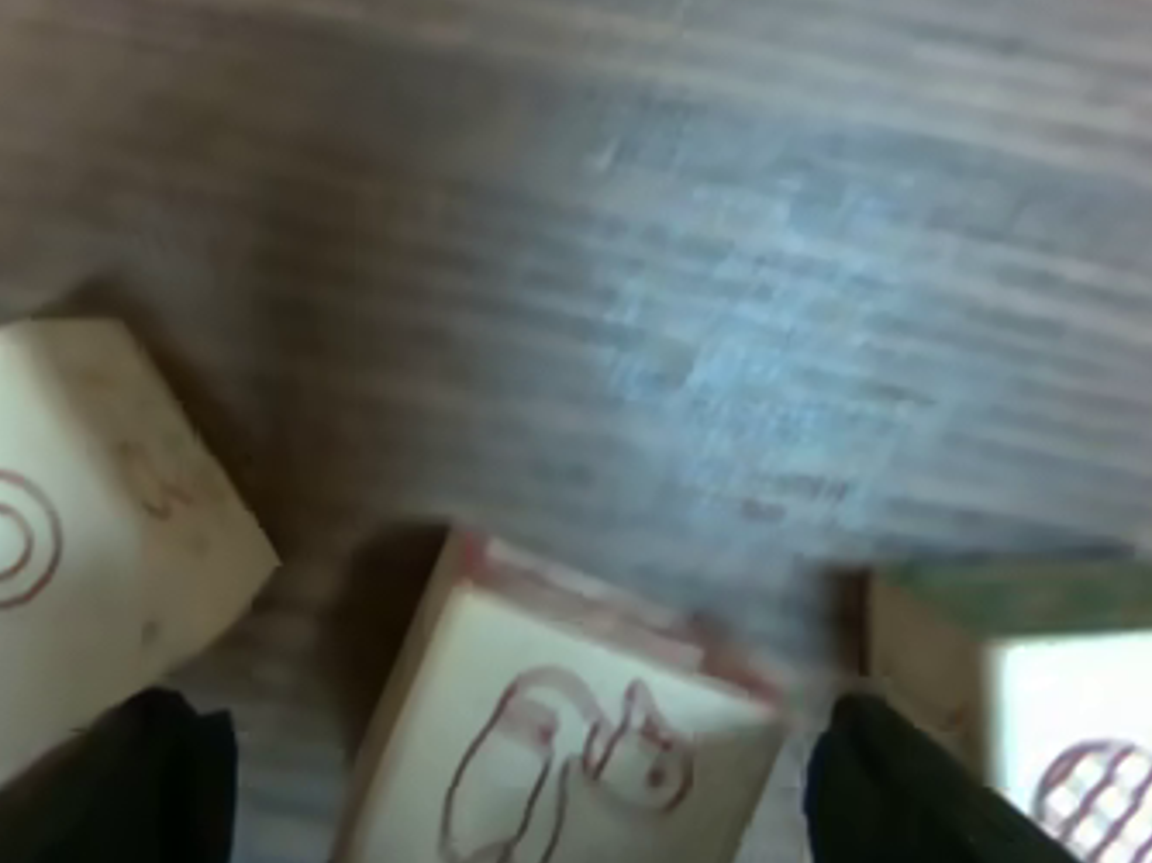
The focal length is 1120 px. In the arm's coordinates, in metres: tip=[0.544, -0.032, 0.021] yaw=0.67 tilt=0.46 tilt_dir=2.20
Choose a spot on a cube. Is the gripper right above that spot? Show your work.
Cube: pixel (577, 737)
Spot straight below the gripper: (465, 757)
Error right in the picture: about 0.009 m
Error up in the picture: about 0.003 m
Picture right, in the arm's axes = (cos(yaw), sin(yaw)) = (cos(0.67), sin(0.67)) = (0.784, 0.621)
Picture up, in the arm's axes = (-sin(yaw), cos(yaw)) = (-0.621, 0.784)
Move = error right * picture right + error up * picture up = 0.009 * (0.784, 0.621) + 0.003 * (-0.621, 0.784) = (0.005, 0.008) m
New position = tip + move = (0.544, -0.032) + (0.005, 0.008) = (0.549, -0.024) m
Length of the move = sqrt(0.005^2 + 0.008^2) = 0.009 m
Lined up (within 0.02 m)? 0.009 < 0.02, so yes
